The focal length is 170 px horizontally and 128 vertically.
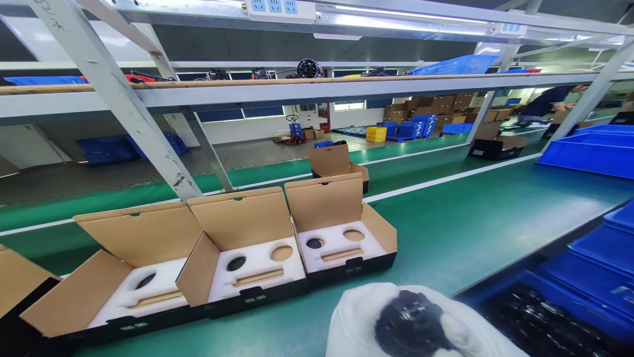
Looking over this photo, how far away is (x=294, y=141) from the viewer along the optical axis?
17.171 feet

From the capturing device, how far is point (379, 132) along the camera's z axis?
5.04m

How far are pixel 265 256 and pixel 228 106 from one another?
72.6 cm

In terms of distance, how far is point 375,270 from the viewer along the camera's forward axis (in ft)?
1.32

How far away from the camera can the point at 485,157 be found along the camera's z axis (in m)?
1.30

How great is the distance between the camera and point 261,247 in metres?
0.46

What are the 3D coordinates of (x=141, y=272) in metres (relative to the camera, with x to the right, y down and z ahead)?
(-0.448, 0.316, 0.405)

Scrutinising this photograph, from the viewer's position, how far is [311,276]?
0.35 metres

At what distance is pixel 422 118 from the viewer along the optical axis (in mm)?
4877

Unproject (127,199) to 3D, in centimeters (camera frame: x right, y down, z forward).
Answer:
(-113.0, 16.5, 94.6)

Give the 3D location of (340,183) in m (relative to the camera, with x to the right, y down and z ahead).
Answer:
(0.062, 0.017, 0.445)

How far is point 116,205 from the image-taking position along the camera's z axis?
0.89 m

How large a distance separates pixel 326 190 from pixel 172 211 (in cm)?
36.1

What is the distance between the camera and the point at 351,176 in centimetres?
44.5
